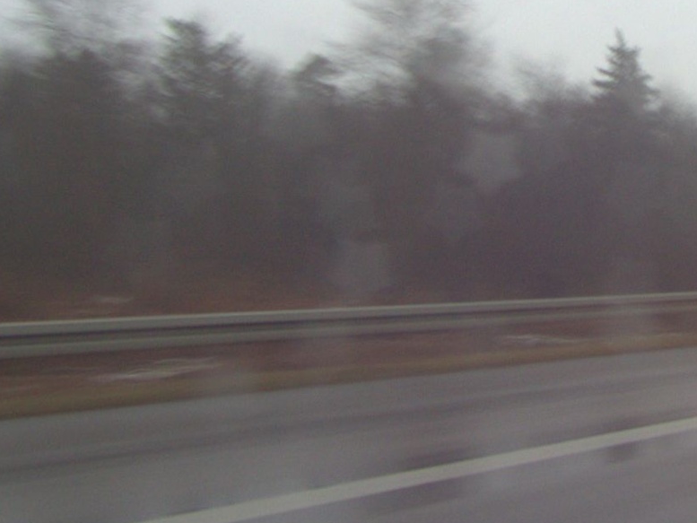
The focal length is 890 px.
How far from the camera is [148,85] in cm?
5665

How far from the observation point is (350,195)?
3521 cm

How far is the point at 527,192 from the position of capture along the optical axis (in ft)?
113

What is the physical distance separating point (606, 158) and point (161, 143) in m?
29.4

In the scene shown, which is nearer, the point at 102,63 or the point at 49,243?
the point at 49,243

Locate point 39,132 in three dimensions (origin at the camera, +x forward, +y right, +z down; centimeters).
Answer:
(4021, -1257, -521)

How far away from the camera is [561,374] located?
32.2 ft

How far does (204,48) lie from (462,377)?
233 feet

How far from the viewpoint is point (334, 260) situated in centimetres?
3993

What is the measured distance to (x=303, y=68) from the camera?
259 ft

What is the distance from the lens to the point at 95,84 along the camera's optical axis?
183 feet

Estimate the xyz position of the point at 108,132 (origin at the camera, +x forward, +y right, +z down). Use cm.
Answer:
(5688, -1389, -748)

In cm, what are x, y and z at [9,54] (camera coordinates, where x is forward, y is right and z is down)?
(5069, -1731, -1051)

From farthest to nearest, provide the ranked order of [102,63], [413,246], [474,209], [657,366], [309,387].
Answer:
1. [102,63]
2. [474,209]
3. [413,246]
4. [657,366]
5. [309,387]

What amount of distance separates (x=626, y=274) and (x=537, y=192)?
12520mm

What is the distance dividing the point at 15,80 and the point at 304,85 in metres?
31.3

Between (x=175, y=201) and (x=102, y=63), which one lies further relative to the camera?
(x=102, y=63)

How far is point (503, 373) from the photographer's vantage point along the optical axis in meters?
10.3

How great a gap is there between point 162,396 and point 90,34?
49.7m

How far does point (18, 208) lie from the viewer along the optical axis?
3868 cm

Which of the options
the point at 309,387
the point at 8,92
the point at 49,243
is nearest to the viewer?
the point at 309,387

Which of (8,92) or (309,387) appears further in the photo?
(8,92)

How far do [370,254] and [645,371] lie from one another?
84.3ft
